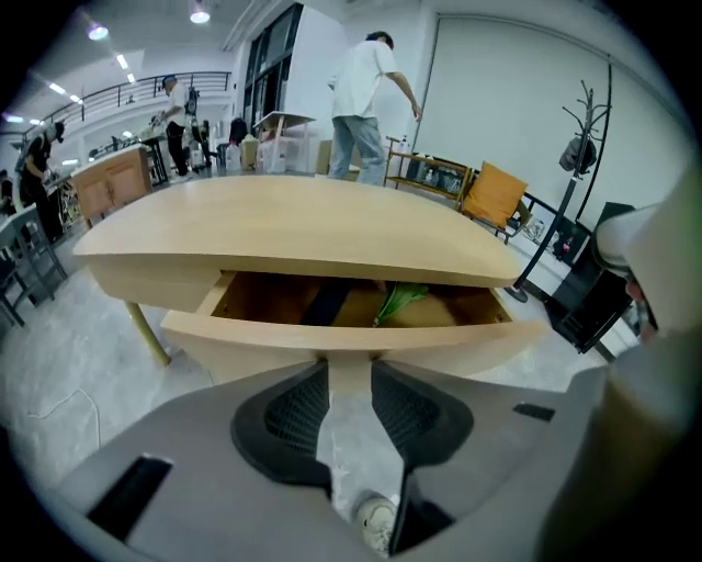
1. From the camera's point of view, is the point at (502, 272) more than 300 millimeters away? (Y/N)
N.
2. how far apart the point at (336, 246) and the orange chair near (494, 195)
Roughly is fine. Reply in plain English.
The vector from the point at (336, 246) to the orange chair near (494, 195) has a length of 1469 millimeters.
